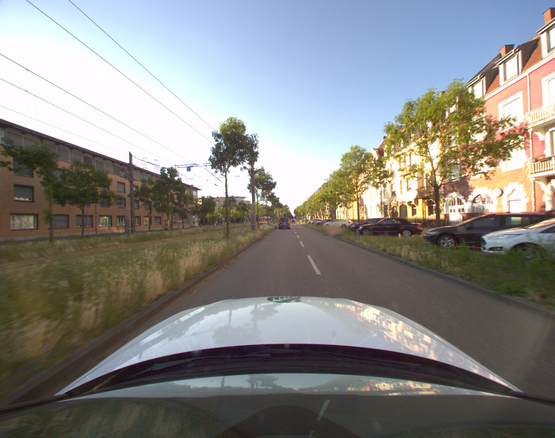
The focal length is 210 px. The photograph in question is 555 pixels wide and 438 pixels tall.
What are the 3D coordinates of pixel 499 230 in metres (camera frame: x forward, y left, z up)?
(6.61, -6.94, -0.40)

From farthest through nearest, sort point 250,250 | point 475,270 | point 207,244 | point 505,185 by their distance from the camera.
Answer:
point 505,185 > point 250,250 > point 207,244 > point 475,270

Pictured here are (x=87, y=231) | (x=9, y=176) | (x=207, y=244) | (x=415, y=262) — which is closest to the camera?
(x=415, y=262)

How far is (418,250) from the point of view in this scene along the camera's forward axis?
7.02 m

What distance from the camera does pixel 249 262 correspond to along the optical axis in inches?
290

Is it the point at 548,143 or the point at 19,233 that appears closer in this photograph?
the point at 548,143

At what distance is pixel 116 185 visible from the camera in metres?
40.2

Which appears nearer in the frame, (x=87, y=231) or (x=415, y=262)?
(x=415, y=262)

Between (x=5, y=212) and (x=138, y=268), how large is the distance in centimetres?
3532

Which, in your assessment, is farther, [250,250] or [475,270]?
[250,250]

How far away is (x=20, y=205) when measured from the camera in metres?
25.6

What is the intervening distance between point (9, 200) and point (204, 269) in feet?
117

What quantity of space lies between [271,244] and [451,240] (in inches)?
343

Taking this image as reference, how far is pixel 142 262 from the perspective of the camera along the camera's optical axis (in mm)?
4811

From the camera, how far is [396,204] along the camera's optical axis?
31628 mm

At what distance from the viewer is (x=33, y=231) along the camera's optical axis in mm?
26819

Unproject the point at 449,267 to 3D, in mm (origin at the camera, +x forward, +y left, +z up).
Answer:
(5442, -4405, -1276)

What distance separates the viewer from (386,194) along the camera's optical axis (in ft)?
119

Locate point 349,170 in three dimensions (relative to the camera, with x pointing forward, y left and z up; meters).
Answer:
(23.13, -7.57, 5.14)

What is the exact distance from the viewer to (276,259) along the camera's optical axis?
7942 mm

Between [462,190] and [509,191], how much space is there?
4.33 m

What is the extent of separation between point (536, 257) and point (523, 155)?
1601cm

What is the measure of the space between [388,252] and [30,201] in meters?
40.9
